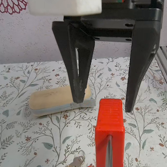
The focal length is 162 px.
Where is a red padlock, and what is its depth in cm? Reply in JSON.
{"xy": [109, 133], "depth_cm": 11.0}
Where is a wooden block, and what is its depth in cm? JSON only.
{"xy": [60, 100], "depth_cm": 45.4}
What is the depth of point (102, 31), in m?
0.19
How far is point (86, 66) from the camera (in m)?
0.19
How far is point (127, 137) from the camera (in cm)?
40.1
